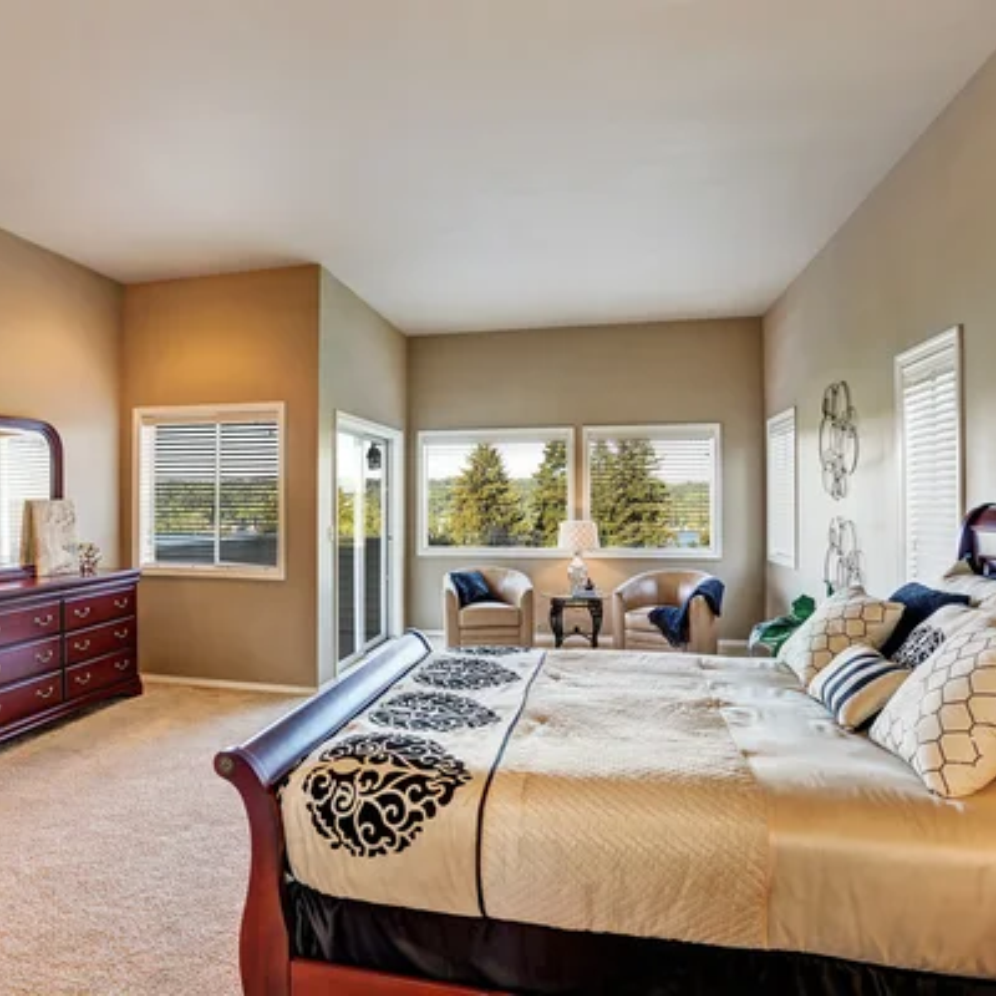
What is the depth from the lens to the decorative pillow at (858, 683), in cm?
219.3
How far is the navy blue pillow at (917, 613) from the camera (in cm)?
256.8
